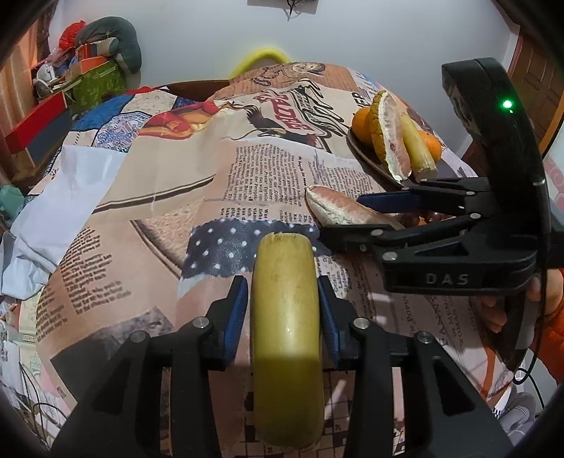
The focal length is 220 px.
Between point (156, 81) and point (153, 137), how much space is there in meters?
1.41

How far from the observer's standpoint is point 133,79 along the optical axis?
97.0 centimetres

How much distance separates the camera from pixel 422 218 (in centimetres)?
17.5

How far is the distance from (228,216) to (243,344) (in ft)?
0.29

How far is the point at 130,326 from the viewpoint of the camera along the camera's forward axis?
0.10 m

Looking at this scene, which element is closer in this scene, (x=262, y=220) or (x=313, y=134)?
(x=262, y=220)

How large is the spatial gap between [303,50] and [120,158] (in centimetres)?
130.1

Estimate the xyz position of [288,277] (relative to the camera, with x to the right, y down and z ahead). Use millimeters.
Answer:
(3, 23, 99)

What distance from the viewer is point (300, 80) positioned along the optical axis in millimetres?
413

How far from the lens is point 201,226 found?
15.2 cm

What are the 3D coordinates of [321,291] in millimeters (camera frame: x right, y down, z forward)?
(19, 31, 102)

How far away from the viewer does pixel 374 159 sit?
0.24 meters

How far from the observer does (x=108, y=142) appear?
453 millimetres

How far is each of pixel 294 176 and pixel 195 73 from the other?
1.44 metres

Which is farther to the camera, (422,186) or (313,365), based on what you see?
(422,186)

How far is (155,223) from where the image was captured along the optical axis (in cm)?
16.4

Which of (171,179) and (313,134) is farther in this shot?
(313,134)
